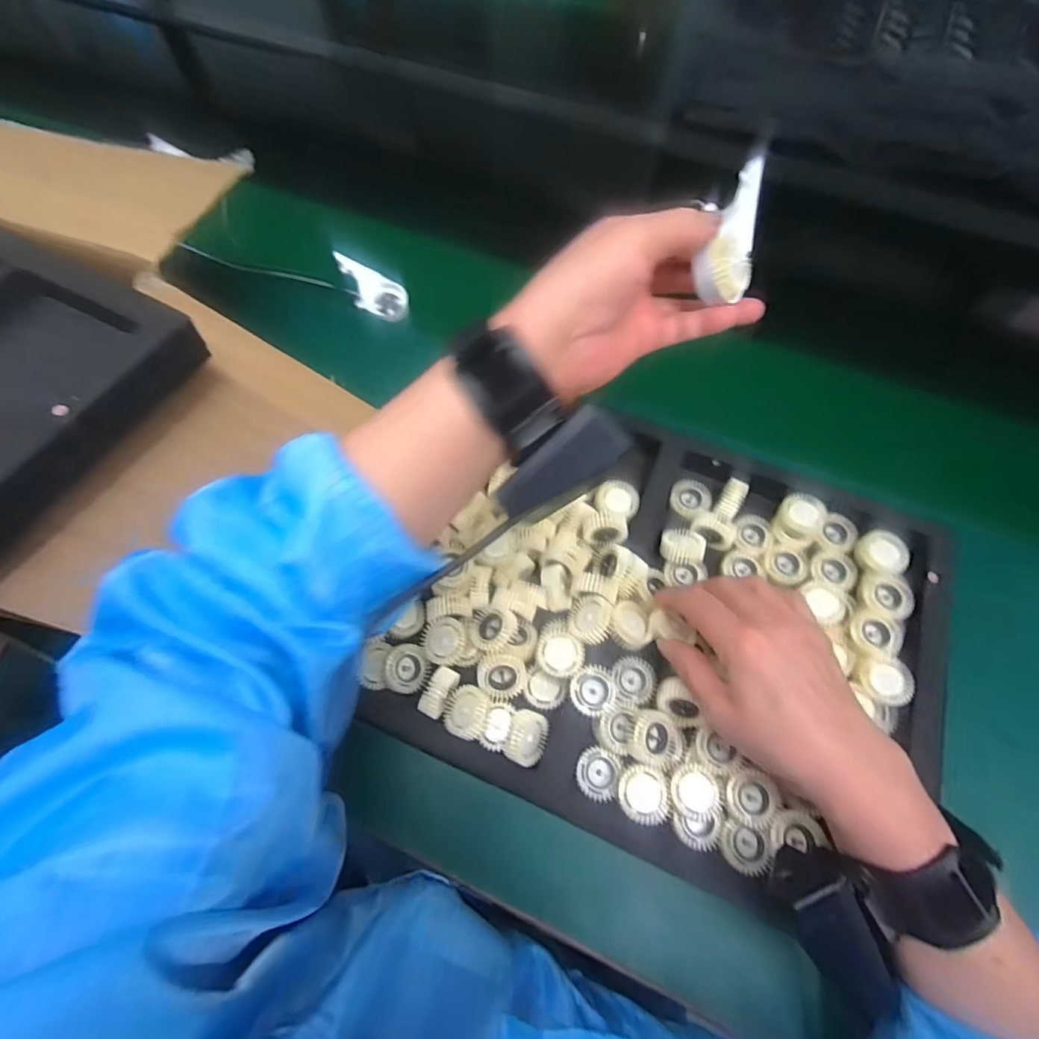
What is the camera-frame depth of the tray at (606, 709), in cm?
35.5
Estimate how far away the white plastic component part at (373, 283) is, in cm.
54.1
